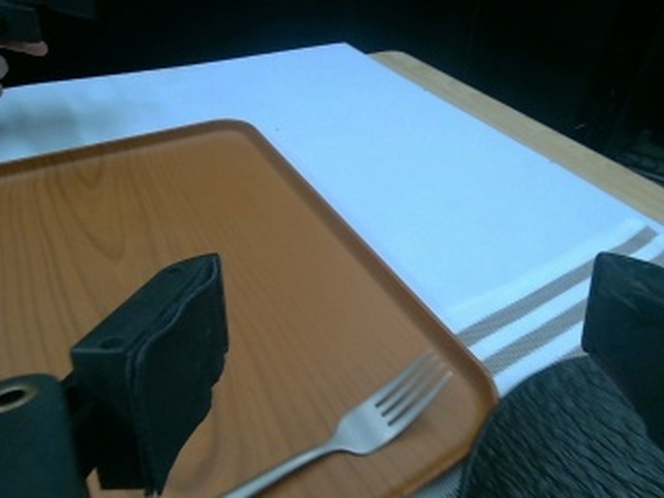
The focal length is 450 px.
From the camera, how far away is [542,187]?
1.302 ft

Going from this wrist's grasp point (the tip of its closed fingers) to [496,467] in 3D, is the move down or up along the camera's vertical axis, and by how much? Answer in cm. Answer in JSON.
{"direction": "down", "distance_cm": 8.9}

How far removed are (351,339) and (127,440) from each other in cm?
20.6

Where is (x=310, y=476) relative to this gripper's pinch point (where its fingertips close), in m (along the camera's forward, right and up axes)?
(0.096, -0.027, -0.098)

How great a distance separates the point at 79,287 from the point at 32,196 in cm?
12.4

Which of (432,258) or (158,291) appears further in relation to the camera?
(432,258)

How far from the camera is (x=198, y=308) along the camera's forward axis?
81 mm

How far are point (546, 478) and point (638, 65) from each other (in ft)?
5.081

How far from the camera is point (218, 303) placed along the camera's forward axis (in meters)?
0.089

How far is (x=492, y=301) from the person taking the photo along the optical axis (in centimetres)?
29.2

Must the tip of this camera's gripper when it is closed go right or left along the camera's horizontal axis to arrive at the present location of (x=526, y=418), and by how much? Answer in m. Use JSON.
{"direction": "right", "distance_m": 0.075}

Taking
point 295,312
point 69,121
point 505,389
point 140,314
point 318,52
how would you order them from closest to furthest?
point 140,314
point 505,389
point 295,312
point 69,121
point 318,52

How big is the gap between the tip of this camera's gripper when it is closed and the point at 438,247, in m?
0.231

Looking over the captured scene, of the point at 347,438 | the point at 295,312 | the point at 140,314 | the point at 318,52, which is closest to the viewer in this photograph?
the point at 140,314

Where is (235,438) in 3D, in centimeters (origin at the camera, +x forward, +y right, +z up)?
(22.3, -4.7, -9.2)

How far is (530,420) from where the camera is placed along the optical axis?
0.680 ft

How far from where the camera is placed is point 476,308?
0.288 metres

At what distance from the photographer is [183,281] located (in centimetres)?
8.4

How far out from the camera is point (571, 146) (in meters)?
0.478

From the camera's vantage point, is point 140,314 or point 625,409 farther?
point 625,409

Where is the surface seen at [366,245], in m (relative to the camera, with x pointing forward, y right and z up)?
(0.312, 0.024, 0.002)

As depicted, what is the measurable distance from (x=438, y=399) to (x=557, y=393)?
2.33 inches

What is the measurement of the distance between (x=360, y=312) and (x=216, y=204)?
0.517ft

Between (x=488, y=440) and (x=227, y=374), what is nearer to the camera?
(x=488, y=440)

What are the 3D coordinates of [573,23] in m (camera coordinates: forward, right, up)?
(1.330, 0.744, 0.695)

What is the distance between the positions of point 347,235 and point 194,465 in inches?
6.90

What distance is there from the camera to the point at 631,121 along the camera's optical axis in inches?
55.08
